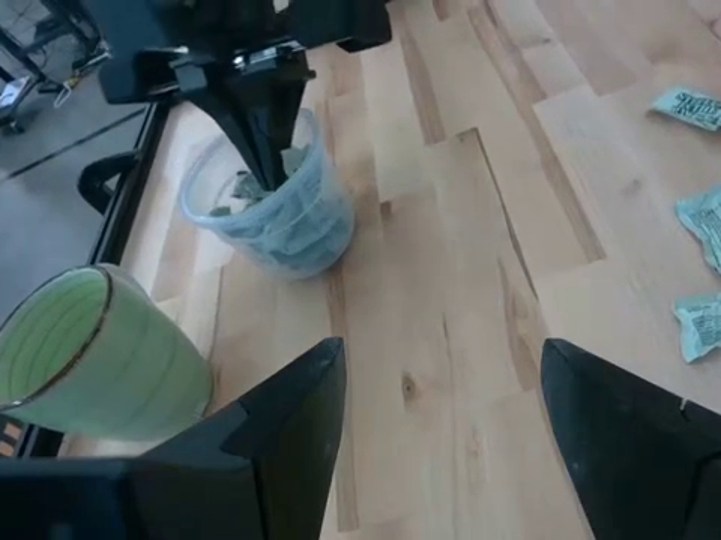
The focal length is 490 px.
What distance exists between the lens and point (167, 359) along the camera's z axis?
0.295 meters

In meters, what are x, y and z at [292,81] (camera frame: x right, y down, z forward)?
(-0.042, -0.118, 0.310)

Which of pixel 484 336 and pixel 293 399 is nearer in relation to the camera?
pixel 293 399

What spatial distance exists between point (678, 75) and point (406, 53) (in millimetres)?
254

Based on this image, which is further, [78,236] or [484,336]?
[78,236]

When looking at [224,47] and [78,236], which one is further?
[78,236]

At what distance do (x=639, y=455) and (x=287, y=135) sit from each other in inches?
11.65

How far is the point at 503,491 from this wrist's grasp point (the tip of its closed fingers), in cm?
14.9

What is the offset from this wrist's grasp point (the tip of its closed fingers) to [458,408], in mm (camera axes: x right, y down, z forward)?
(33, 54, 146)

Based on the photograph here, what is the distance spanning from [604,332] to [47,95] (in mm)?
4640

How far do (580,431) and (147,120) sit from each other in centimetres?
66.0

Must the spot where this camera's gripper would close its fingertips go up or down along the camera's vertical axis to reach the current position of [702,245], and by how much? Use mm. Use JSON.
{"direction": "up", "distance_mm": 33}

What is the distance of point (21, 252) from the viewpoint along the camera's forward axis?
104.55 inches

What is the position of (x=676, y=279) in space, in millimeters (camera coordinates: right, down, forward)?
(164, 5, 238)

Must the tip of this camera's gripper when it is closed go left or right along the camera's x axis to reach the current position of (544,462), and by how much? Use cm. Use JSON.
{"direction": "right", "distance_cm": 6.7}

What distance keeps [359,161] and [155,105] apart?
14.28 inches

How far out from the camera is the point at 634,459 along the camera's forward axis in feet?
0.224

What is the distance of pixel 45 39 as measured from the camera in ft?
11.954

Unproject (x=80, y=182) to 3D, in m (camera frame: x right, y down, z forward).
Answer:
(-0.308, -0.097, 0.562)

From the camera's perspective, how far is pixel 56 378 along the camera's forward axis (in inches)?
9.73

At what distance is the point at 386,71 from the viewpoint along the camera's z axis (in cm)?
48.0

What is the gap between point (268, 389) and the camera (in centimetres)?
8.0

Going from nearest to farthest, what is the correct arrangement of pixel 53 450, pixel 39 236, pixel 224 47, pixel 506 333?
pixel 506 333
pixel 224 47
pixel 53 450
pixel 39 236

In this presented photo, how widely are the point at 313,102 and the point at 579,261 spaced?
339 mm

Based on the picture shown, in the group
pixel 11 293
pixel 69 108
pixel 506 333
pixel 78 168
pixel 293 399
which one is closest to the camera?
pixel 293 399

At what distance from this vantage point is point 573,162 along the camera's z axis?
31.2 centimetres

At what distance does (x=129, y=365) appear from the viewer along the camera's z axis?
27.2cm
